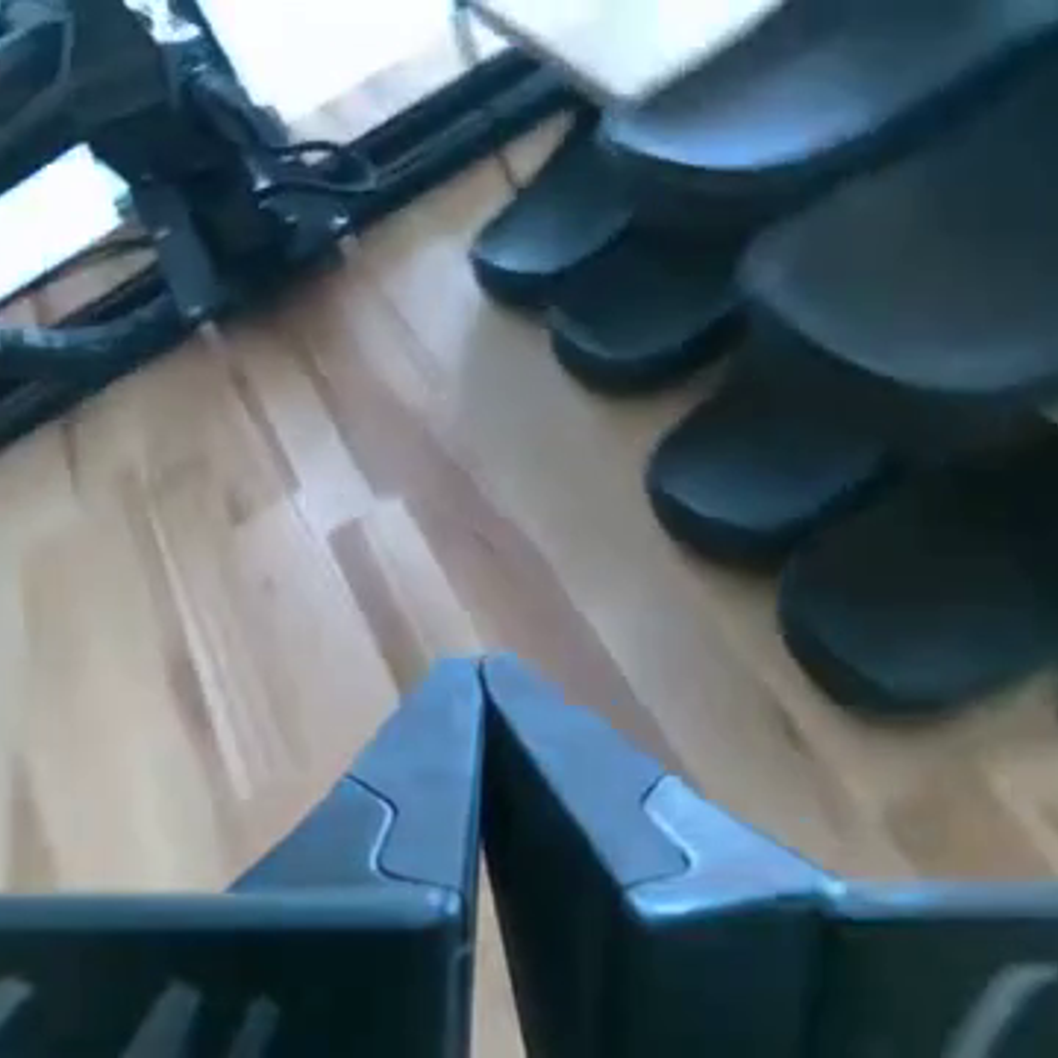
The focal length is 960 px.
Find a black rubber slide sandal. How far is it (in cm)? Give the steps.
Position in the image: (759, 471)
Edges: (662, 439), (832, 519)
Apparent size = sqrt((832 - 662)^2 + (519 - 439)^2) = 188 px
Actual size: about 7.8 cm
Depth = focal length * actual size / apparent size = 960 * 7.8 / 188 = 39.8 cm
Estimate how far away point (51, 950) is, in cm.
3.5
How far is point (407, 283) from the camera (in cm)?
58.9
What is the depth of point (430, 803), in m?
0.069
